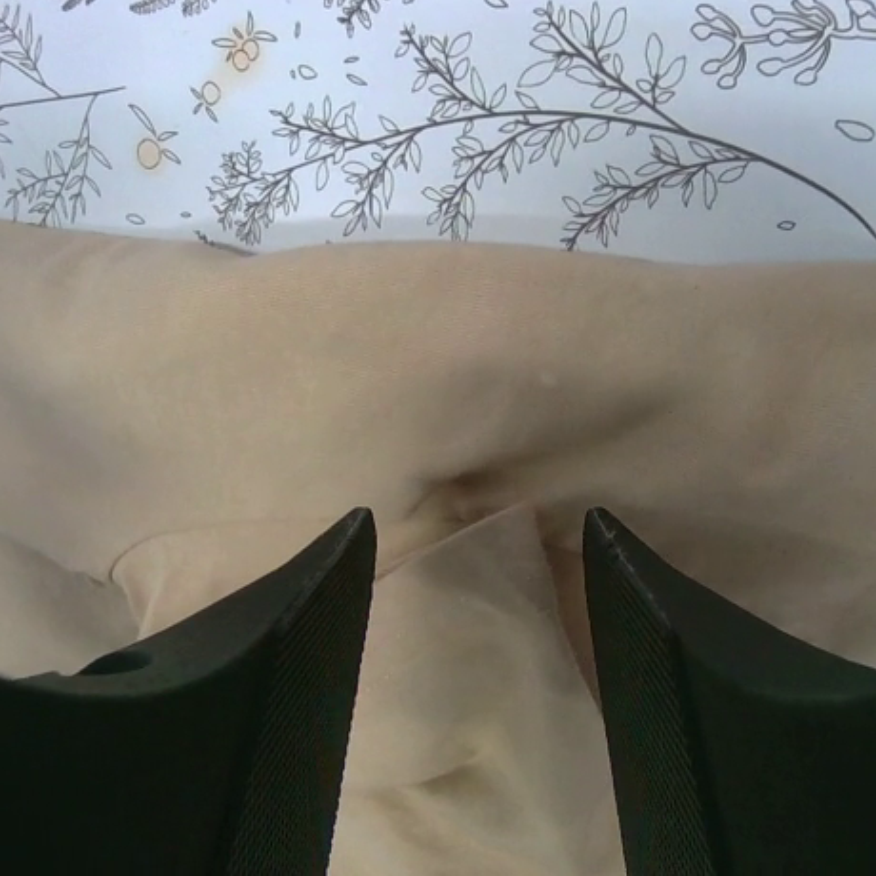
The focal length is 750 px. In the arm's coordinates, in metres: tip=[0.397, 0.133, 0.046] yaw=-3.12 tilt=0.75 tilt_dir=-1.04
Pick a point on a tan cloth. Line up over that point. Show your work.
Tan cloth: pixel (147, 418)
Going straight down, the gripper lands at: (499, 507)
Gap right in the picture ≈ -0.098 m
Gap up in the picture ≈ 0.011 m
Picture right, in the arm's axes = (cos(yaw), sin(yaw)) = (cos(-3.12), sin(-3.12)) = (-1.000, -0.022)
Picture up, in the arm's axes = (-sin(yaw), cos(yaw)) = (0.022, -1.000)
Move = gap right × picture right + gap up × picture up = -0.098 × (-1.000, -0.022) + 0.011 × (0.022, -1.000) = (0.098, -0.009) m
New position = tip + move = (0.397, 0.133) + (0.098, -0.009) = (0.495, 0.124) m
Length of the move = √(0.098² + (-0.009)²) = 0.098 m
Already lined up (within 0.02 m)? 0.098 ≥ 0.02, so no
